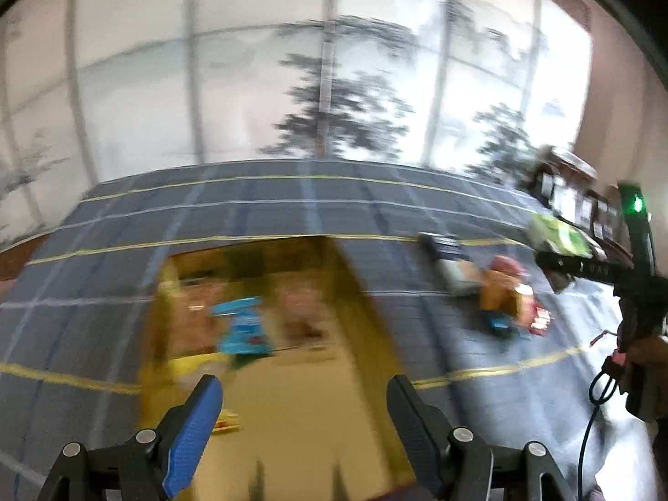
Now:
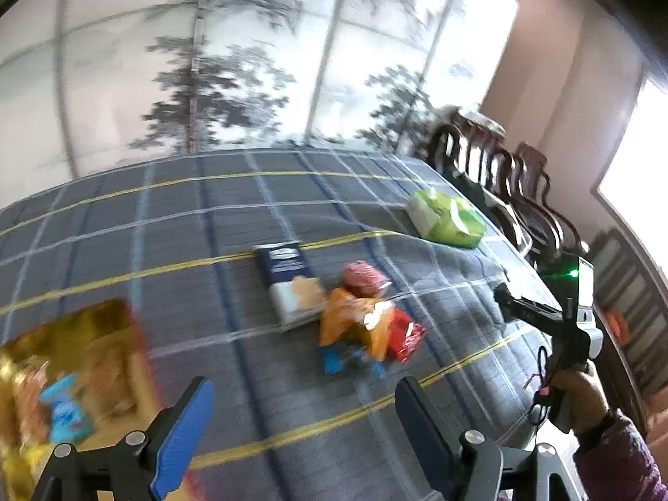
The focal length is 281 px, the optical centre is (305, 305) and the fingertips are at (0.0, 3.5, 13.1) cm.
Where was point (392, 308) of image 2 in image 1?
[531, 291]
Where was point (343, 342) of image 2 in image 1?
[499, 309]
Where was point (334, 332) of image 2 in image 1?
[494, 298]
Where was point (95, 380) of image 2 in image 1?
[285, 304]
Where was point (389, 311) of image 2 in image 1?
[530, 293]
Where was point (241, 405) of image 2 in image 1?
[427, 345]
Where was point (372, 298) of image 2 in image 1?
[516, 282]
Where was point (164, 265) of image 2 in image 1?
[344, 233]
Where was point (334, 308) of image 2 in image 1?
[492, 281]
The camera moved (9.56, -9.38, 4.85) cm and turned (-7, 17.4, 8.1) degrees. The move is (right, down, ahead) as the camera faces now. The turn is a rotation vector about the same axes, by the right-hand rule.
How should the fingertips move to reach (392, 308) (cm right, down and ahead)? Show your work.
Match in image 1: (531, 291)
Lens distortion: too large to triangulate
Depth by eye ≈ 29.6 cm
Right of the camera ≈ 9.6 cm
Down from the camera ≈ 0.3 cm
Offset = (right, down, depth) − fingertips = (9.6, 0.3, 29.6) − (0.0, 3.5, 13.1) = (9.6, -3.2, 16.5) cm
If I closed now, would that point be between the fingertips? no
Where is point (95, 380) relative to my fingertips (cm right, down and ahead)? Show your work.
Match in image 1: (285, 304)
Lens distortion: too large to triangulate
Depth by eye ≈ 19.1 cm
Right of the camera ≈ -18.5 cm
Down from the camera ≈ 6.6 cm
Offset = (right, down, depth) − fingertips = (-18.5, 6.6, 19.1) − (0.0, 3.5, 13.1) = (-18.5, 3.1, 6.0) cm
If I closed now, would that point be between the fingertips? no
